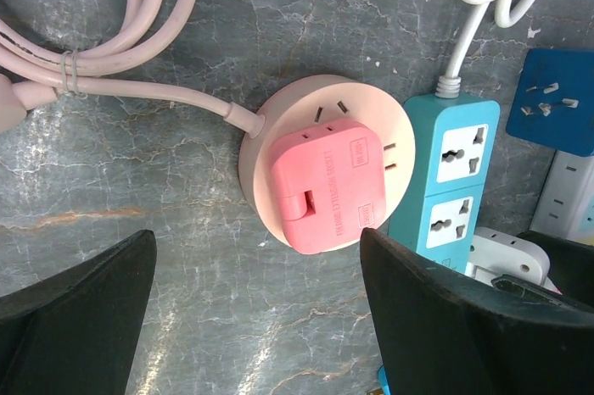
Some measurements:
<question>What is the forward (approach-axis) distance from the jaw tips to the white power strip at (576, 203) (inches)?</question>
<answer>3.6</answer>
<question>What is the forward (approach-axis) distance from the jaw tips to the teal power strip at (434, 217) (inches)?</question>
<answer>2.3</answer>
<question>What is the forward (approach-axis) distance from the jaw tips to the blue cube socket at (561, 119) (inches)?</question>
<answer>4.0</answer>
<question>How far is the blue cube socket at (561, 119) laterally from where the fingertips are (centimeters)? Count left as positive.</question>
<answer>-19.3</answer>
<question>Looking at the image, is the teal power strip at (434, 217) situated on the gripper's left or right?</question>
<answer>right</answer>
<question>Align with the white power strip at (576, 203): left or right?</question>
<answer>right</answer>
